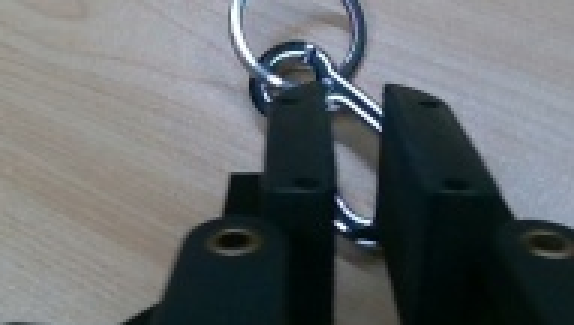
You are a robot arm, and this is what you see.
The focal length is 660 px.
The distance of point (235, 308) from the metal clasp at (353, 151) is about 64 mm.
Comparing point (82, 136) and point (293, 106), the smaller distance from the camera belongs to point (293, 106).
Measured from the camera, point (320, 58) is 135 mm away.
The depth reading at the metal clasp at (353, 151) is 122 mm.
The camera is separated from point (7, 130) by 144 mm.
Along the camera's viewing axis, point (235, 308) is 63 mm out.
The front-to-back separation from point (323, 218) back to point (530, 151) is 51 mm.
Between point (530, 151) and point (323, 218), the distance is 68 mm.
